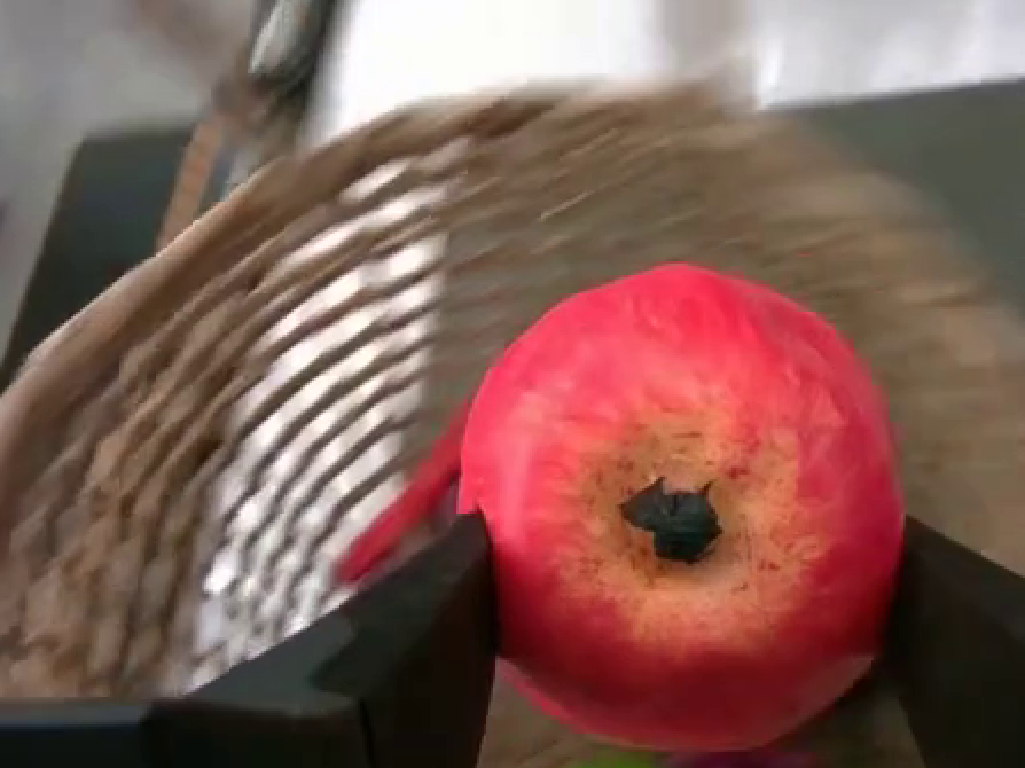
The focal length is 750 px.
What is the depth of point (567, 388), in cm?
9.8
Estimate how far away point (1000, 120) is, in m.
0.360
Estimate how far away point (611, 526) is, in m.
0.094
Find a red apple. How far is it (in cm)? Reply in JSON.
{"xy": [679, 498], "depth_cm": 9.1}
